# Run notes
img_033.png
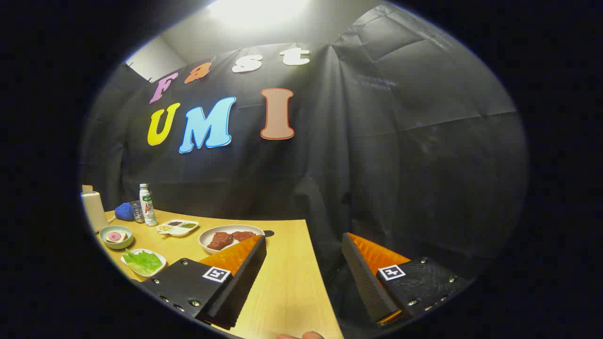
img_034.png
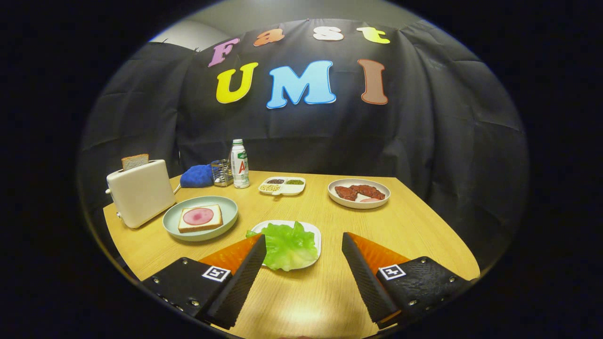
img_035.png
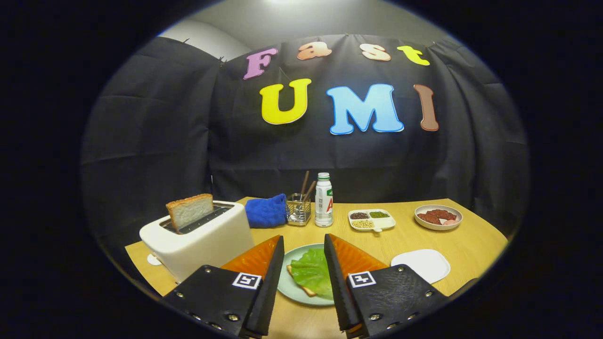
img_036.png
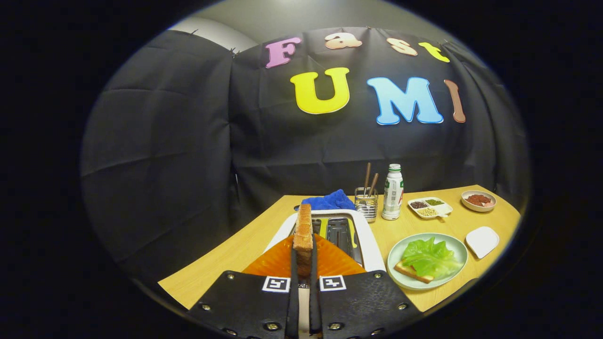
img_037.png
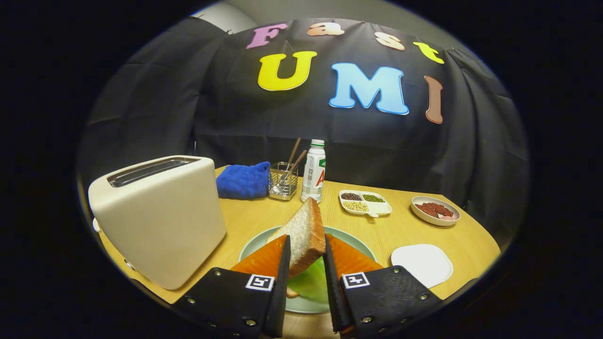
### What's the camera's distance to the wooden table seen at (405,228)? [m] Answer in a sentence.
Relative to the camera, the wooden table seen at (405,228) sits at a depth of 0.324 m.

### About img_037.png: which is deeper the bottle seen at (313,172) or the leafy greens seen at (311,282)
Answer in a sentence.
Comparing the leafy greens seen at (311,282) and the bottle seen at (313,172), the more distant object is the bottle.

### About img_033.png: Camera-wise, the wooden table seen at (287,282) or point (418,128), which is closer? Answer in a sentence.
Checking the wooden table seen at (287,282) against point (418,128), the one with less depth is the wooden table seen at (287,282).

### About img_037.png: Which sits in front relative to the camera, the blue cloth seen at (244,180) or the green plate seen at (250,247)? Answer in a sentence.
Out of the blue cloth seen at (244,180) and the green plate seen at (250,247), closest to the camera is the green plate.

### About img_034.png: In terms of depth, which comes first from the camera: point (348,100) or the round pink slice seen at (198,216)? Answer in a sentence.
Of the round pink slice seen at (198,216) and point (348,100), the one nearer the lens is the round pink slice seen at (198,216).

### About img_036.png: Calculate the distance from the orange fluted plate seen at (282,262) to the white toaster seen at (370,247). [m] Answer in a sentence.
The orange fluted plate seen at (282,262) and the white toaster seen at (370,247) are 0.091 m apart.

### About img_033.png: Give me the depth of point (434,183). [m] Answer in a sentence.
The distance between the camera and point (434,183) comes out to 0.387 m.

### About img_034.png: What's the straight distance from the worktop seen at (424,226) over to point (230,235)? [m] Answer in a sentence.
The direct distance between the worktop seen at (424,226) and point (230,235) works out to 0.456 m.

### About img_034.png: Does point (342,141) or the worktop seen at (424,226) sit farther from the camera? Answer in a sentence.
Between point (342,141) and the worktop seen at (424,226), the more distant from the lens is point (342,141).

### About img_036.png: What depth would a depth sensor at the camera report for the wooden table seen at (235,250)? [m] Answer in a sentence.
The wooden table seen at (235,250) is at a depth of 0.335 m.

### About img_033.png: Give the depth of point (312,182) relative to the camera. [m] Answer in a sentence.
From where the picture was taken, point (312,182) is about 0.710 m away.

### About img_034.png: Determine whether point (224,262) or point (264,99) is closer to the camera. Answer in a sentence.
Comparing how far point (224,262) and point (264,99) are from the camera, the nearer is point (224,262).

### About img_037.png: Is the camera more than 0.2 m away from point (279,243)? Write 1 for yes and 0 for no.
0

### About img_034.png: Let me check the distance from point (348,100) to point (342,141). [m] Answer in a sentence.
A string stretched from point (348,100) to point (342,141) would measure 0.234 m.

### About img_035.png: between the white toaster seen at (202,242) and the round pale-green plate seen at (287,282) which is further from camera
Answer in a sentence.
Of the white toaster seen at (202,242) and the round pale-green plate seen at (287,282), the more distant from the viewpoint is the round pale-green plate.

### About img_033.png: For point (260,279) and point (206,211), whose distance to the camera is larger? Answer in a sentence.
Between point (260,279) and point (206,211), the greater distance from the camera belongs to point (206,211).

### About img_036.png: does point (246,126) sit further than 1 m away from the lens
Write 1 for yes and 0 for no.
0

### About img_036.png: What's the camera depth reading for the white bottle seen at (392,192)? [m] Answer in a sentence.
Relative to the camera, the white bottle seen at (392,192) sits at a depth of 0.418 m.

